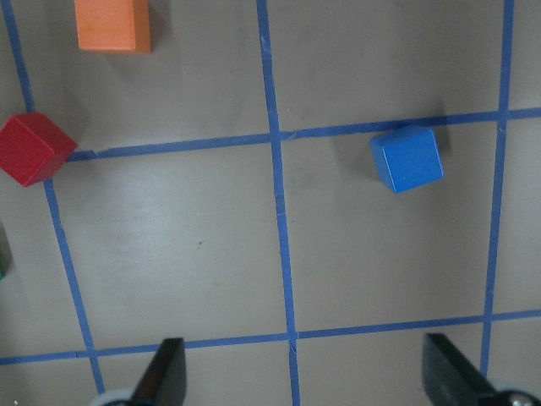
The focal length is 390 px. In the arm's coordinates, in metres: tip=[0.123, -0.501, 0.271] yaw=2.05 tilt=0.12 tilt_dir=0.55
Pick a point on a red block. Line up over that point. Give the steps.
Red block: at (35, 147)
Going straight down, the gripper lands at: (280, 199)
Offset right in the image ≈ -0.228 m
Offset up in the image ≈ 0.067 m
Image right, in the arm's axes = (cos(yaw), sin(yaw)) = (cos(2.05), sin(2.05)) = (-0.461, 0.887)
Image up, in the arm's axes = (-sin(yaw), cos(yaw)) = (-0.887, -0.461)
Move = offset right * image right + offset up * image up = -0.228 * (-0.461, 0.887) + 0.067 * (-0.887, -0.461) = (0.046, -0.233) m
New position = tip + move = (0.123, -0.501) + (0.046, -0.233) = (0.169, -0.734) m
Distance to move = sqrt(0.046^2 + (-0.233)^2) = 0.237 m
Lined up before the move (within 0.02 m)? 0.237 >= 0.02, so no
